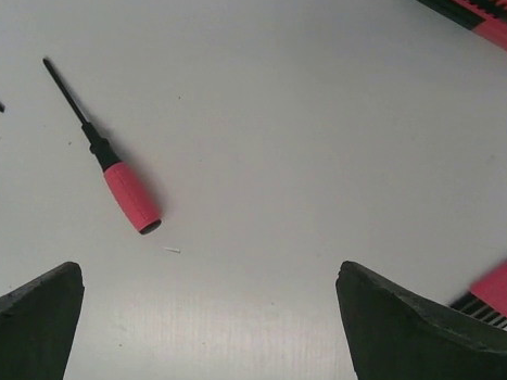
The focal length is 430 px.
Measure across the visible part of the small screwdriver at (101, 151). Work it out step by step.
Real span ≈ 15.8 cm
Edge pixels: (44, 65), (154, 229)
Apparent span = √((154 - 44)² + (229 - 65)²) = 197 px
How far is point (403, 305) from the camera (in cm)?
10.2
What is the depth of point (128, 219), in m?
0.316
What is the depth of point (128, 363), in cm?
35.5
